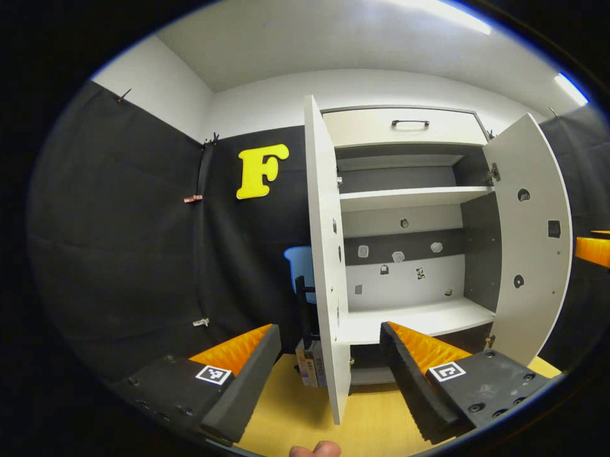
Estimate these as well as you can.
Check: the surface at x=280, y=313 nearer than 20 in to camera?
no
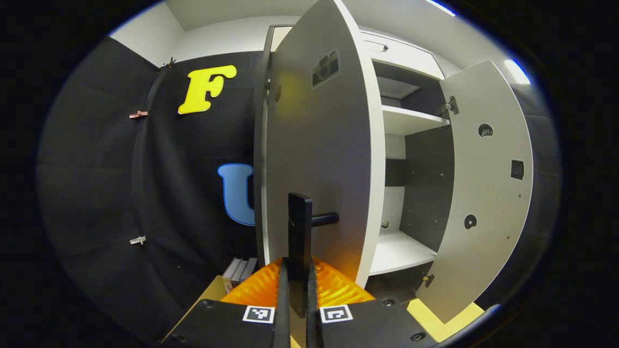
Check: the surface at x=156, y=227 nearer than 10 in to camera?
no
